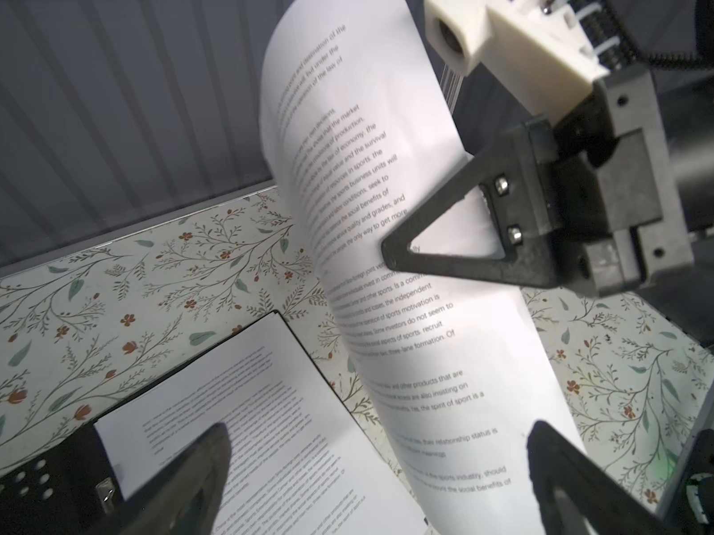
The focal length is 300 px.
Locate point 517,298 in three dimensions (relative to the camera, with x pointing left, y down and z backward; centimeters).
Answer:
(-8.1, 1.4, -14.7)

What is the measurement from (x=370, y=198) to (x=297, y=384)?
295 mm

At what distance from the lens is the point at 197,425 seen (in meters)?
0.349

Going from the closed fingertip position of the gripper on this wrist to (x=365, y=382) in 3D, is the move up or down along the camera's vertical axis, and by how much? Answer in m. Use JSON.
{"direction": "down", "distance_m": 0.021}

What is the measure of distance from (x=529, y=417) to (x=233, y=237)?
48.9 cm

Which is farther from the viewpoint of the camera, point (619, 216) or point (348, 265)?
point (348, 265)

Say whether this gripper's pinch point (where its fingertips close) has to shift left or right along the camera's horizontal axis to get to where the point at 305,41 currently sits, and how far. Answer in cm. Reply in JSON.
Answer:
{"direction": "left", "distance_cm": 3.4}

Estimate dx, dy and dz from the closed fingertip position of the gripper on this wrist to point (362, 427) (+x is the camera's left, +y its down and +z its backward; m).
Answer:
(-0.001, 0.131, -0.272)

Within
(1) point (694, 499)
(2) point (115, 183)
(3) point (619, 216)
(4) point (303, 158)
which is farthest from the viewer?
(2) point (115, 183)

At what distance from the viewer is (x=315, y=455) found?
0.342 meters

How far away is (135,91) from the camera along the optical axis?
1.411 feet

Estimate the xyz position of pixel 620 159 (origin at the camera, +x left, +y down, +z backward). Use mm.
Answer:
(-85, -33, -91)

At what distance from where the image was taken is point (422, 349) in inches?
6.25

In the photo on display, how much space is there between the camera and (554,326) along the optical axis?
46.7cm

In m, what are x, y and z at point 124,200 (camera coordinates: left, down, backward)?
(0.373, -0.101, -0.513)

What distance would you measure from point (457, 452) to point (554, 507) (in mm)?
88

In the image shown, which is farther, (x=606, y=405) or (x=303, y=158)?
(x=606, y=405)

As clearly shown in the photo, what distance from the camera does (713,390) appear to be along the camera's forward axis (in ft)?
1.374

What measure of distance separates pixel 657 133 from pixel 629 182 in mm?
15

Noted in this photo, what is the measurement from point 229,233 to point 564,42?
0.504 m

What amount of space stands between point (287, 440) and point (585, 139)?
372 millimetres

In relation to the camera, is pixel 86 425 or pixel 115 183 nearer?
pixel 86 425

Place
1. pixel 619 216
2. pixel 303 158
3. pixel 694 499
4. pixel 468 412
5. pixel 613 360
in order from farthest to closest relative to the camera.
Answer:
1. pixel 613 360
2. pixel 694 499
3. pixel 303 158
4. pixel 468 412
5. pixel 619 216

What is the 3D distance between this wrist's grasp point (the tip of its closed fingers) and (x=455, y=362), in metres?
0.075

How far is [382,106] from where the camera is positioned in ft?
0.504

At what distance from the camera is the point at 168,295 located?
0.449m

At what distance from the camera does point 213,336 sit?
1.373 ft
